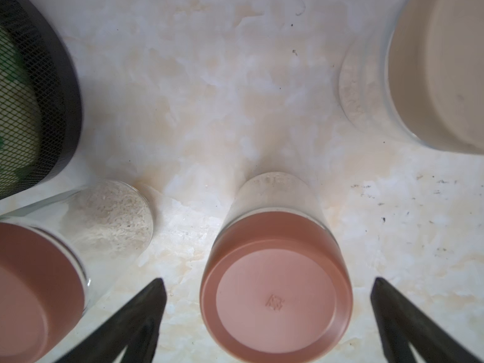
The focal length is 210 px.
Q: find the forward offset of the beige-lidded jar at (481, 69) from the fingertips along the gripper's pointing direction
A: Around 2.7cm forward.
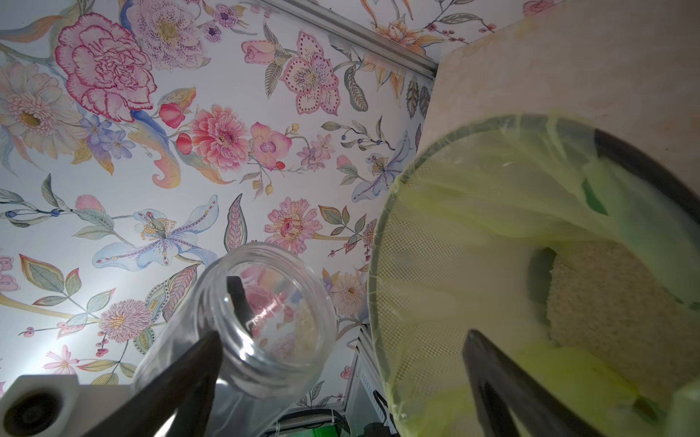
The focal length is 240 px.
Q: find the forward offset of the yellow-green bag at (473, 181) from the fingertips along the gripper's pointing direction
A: Around 14.3cm forward.
